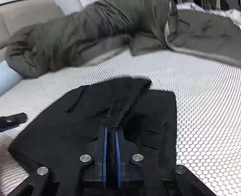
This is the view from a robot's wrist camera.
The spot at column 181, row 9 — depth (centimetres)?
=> Roughly 84.3 cm from the viewpoint.
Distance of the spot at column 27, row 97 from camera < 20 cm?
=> No
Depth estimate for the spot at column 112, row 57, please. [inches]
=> About 29.4 in.
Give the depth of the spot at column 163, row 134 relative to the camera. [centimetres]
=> That's 23.6 cm.
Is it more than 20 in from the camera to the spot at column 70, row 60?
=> Yes
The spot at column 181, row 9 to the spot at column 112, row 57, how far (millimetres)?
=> I get 711 mm.
